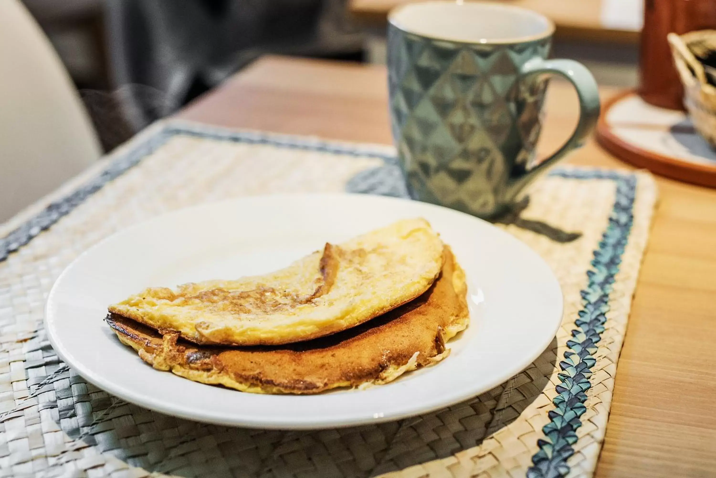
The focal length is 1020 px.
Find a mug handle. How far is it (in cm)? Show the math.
Position in the image: (586, 107)
Endpoints: (524, 185), (574, 61)
Size in pixels = √((574 − 524)² + (185 − 61)²) = 134 px
Physical size ≈ 7.4 cm
Depth = focal length × physical size / size in pixels = 1020 × 7.4 / 134 = 56.3 cm
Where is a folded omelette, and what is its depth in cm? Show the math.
Position in the image: (318, 355)
Endpoints: (147, 361), (465, 327)
Size in pixels = √((465 − 147)² + (361 − 327)²) = 320 px
Physical size ≈ 13.3 cm
Depth = focal length × physical size / size in pixels = 1020 × 13.3 / 320 = 42.4 cm
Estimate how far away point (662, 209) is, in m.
0.643
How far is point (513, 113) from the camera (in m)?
0.584
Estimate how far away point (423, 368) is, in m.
0.433
